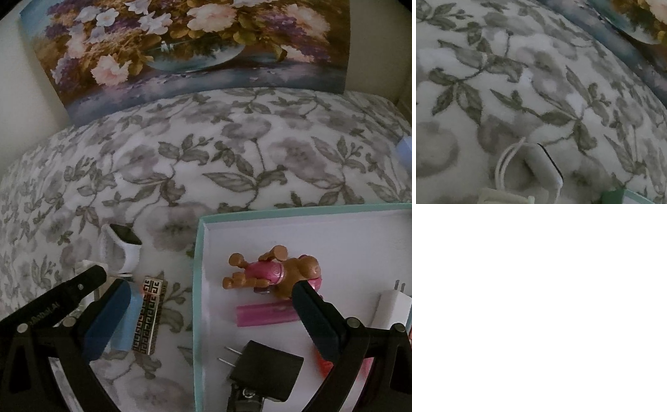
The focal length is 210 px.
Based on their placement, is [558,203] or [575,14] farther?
[575,14]

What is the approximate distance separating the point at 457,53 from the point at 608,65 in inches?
9.53

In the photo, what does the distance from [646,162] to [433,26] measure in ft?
1.07

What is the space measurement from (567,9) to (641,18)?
12.9 cm

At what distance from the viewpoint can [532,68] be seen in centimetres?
22.2

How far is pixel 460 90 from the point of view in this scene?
166mm

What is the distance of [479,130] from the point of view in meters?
0.16

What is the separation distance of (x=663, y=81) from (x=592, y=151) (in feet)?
0.95

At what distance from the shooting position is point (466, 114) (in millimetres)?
159

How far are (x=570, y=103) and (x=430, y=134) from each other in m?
0.15

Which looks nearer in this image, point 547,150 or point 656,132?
point 547,150

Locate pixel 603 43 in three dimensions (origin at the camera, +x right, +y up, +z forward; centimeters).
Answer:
(11.7, 11.1, 36.1)

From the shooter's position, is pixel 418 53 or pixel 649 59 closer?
pixel 418 53

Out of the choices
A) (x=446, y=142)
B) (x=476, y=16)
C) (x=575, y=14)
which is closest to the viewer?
(x=446, y=142)

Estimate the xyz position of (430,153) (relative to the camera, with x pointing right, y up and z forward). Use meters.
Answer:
(-0.079, -0.035, 0.129)

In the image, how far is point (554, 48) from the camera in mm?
268

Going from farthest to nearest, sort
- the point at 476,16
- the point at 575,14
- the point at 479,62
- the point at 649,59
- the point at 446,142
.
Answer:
the point at 649,59
the point at 575,14
the point at 476,16
the point at 479,62
the point at 446,142

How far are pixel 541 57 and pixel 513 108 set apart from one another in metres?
0.09

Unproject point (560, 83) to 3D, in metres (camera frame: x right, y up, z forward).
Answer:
(0.022, 0.022, 0.236)

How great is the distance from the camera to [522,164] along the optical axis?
0.538 ft

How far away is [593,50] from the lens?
32.7 cm

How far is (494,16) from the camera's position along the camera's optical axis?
24.3cm

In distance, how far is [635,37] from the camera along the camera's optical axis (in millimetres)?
340
